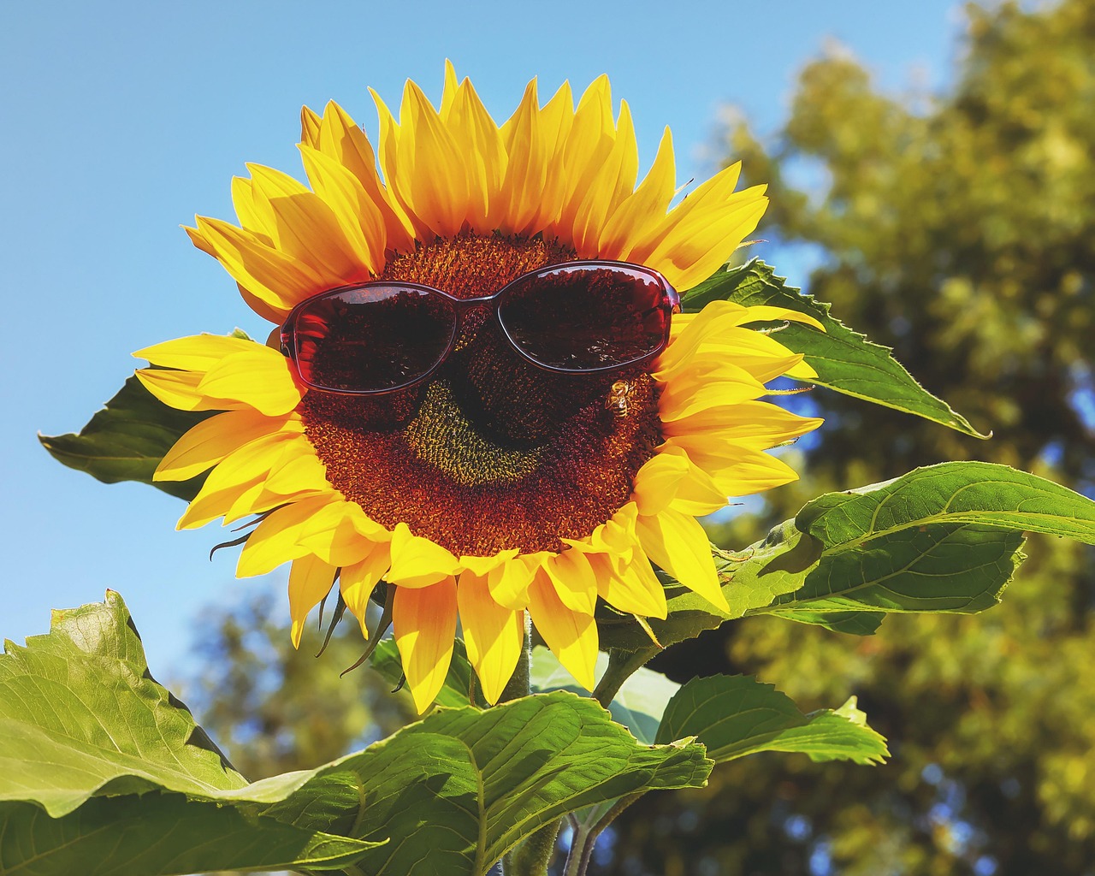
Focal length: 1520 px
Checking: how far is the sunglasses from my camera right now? ~547 mm
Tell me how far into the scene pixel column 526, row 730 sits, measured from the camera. ~477 mm
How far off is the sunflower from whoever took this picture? ~565 mm
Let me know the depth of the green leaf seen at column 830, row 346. ~551 mm
